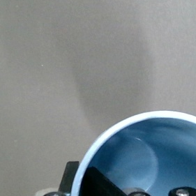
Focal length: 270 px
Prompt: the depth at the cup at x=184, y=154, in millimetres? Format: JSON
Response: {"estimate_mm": 172}

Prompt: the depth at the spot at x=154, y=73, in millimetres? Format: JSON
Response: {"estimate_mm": 258}

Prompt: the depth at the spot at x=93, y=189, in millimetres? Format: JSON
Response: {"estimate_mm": 132}

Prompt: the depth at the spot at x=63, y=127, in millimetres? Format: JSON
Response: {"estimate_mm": 285}

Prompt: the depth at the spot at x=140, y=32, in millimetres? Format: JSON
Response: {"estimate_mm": 260}

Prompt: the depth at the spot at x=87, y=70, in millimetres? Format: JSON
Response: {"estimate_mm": 275}

